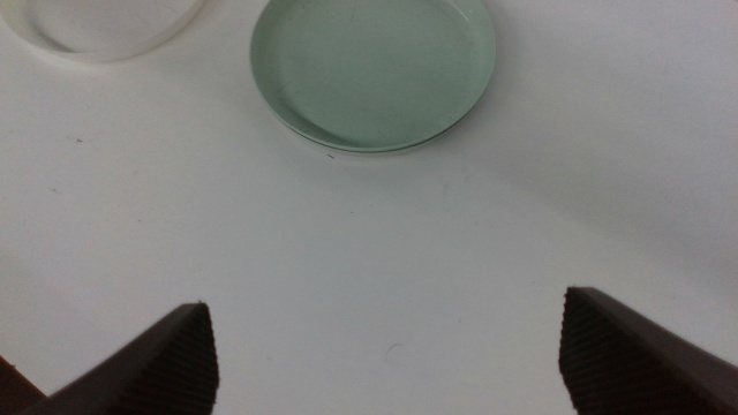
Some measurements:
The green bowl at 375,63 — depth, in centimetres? Roughly 41.3 cm from the viewpoint.
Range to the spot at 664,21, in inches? I'd say 16.8 in.
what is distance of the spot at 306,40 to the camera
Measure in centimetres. Roughly 42.4 cm.
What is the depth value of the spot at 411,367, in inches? Depth: 12.8 in.
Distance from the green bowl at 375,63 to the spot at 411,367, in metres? Around 0.232 m, point to point.
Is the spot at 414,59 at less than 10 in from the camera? No
